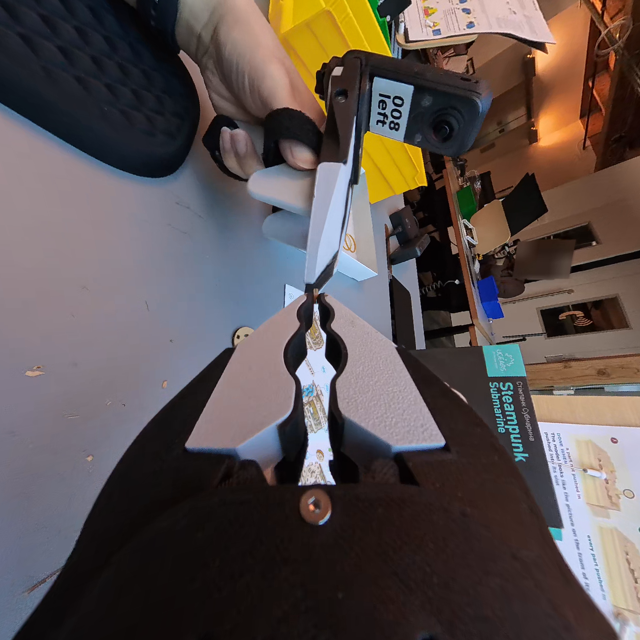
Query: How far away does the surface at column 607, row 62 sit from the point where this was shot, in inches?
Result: 161.2 inches or so.
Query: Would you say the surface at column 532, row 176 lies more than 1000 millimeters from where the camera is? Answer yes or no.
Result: Yes.
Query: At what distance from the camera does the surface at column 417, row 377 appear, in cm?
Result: Roughly 8.3 centimeters from the viewpoint.
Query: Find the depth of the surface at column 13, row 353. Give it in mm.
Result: Close to 123 millimeters.
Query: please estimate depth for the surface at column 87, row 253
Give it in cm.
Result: 15.3 centimeters or so.
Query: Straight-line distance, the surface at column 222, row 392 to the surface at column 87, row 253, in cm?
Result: About 14.1 centimeters apart.
